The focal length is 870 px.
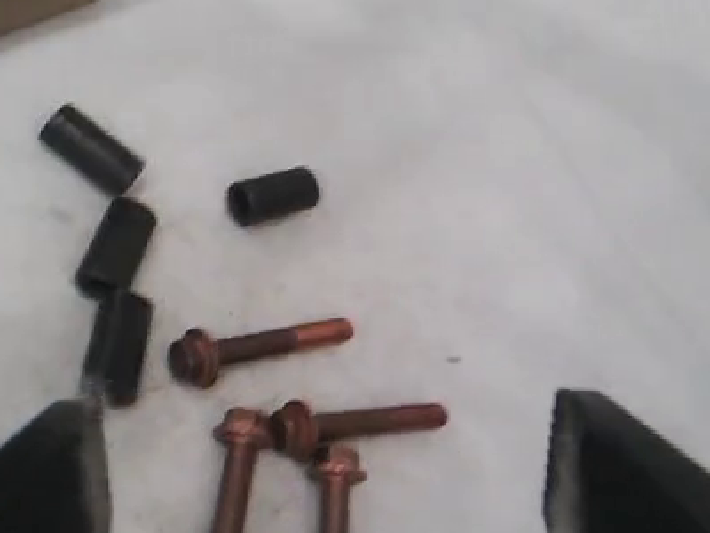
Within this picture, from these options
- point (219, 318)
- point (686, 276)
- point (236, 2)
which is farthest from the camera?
point (686, 276)

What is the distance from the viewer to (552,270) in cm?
40.4

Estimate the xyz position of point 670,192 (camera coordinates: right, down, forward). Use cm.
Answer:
(16.9, -4.0, 47.9)

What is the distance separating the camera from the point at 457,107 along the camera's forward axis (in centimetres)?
42.3

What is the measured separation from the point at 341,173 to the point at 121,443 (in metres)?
0.149

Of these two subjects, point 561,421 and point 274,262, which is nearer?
point 561,421

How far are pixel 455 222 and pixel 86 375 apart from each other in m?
0.183

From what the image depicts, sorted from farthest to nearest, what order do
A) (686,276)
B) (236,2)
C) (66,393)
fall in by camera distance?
(686,276), (236,2), (66,393)

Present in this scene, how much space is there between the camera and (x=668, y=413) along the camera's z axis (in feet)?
1.309

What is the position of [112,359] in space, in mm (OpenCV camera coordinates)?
(-73, 28, 262)

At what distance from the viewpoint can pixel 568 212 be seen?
0.428 meters

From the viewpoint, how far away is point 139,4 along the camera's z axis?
351 millimetres

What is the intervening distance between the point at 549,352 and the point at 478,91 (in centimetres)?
13.8

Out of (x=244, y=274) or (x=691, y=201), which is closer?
(x=244, y=274)

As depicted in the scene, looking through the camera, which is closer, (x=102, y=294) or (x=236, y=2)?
(x=102, y=294)

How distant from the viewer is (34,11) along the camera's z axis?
0.312 meters

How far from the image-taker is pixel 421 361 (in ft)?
1.121

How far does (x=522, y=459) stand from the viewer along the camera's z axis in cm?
34.6

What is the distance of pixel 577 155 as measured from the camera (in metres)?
0.454

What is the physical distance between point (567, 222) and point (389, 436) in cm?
16.1

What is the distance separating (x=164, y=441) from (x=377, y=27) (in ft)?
0.767

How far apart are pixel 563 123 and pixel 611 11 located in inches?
4.74

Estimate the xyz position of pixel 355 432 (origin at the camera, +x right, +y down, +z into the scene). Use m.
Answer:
(0.000, 0.057, 0.306)
